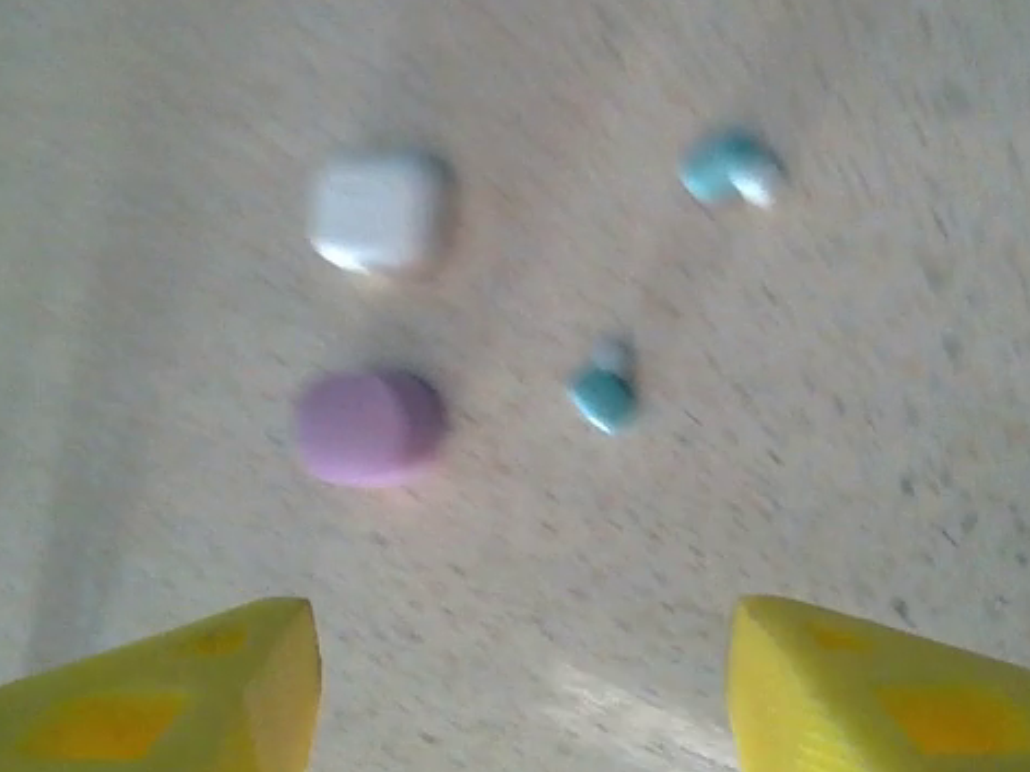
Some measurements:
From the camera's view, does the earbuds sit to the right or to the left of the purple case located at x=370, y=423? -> Right
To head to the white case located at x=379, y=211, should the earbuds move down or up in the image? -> Up
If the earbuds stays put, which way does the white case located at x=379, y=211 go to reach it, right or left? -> Right
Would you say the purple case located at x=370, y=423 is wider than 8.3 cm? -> No
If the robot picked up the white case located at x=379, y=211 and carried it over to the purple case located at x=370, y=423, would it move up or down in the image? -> Down
